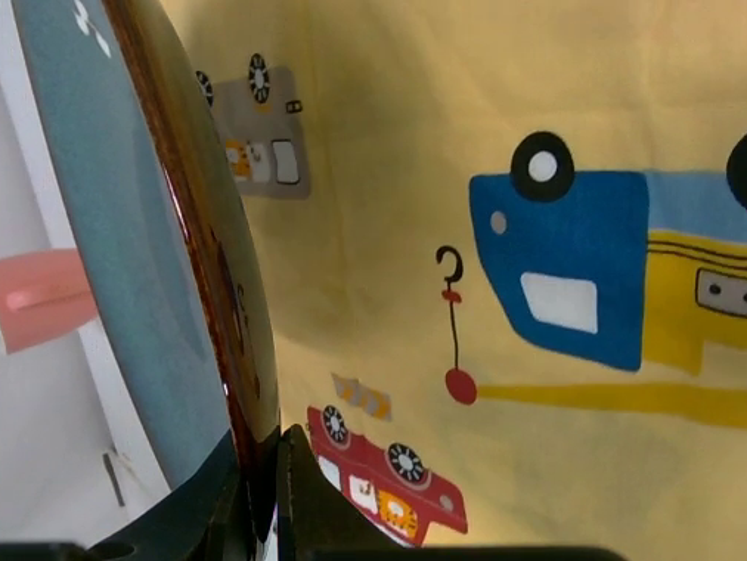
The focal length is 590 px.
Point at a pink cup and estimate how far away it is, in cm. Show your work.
Location: (37, 294)
Endpoints: (22, 254), (52, 339)
Size in the image = √((52 − 22)² + (339 − 254)²) = 90 px
Actual size ≈ 7.7 cm
Distance from the camera = focal length × actual size / size in the image = 590 × 7.7 / 90 = 50.5 cm
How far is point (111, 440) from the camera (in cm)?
83.3
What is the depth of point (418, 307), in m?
0.21
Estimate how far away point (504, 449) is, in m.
0.20
